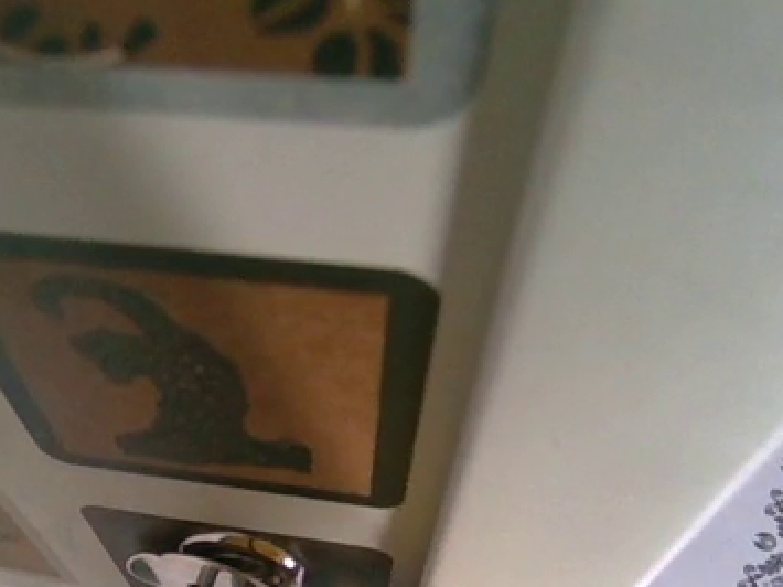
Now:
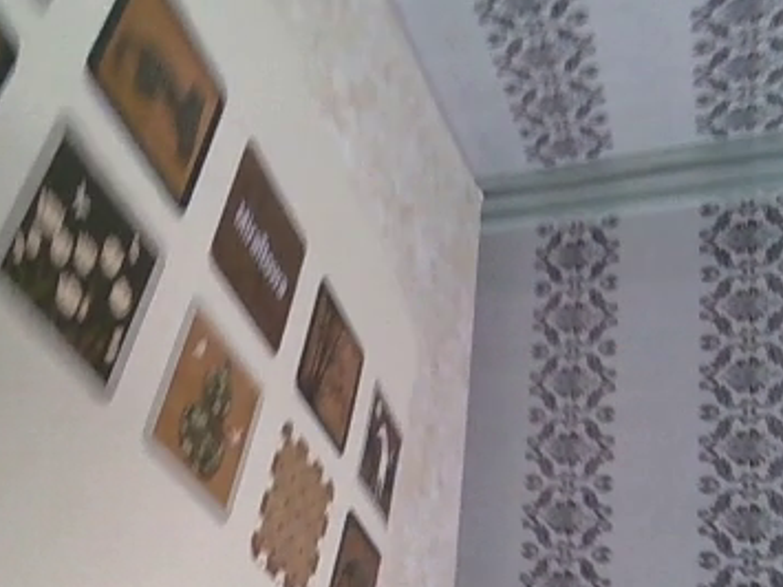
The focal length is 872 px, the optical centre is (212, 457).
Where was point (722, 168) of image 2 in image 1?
hidden
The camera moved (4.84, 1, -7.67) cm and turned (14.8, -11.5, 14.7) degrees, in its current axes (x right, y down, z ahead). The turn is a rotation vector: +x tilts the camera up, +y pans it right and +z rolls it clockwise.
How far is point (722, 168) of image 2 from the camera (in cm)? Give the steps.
Same point in image 1: hidden, so can't triangulate
Estimated depth ≈ 71.4 cm
